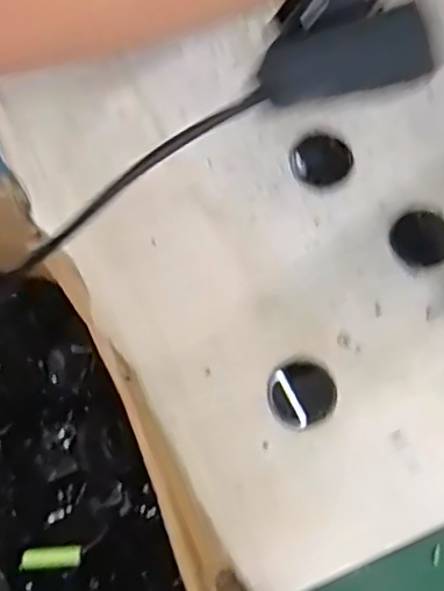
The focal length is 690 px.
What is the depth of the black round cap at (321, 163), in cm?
42.3
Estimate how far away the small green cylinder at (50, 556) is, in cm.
58.7
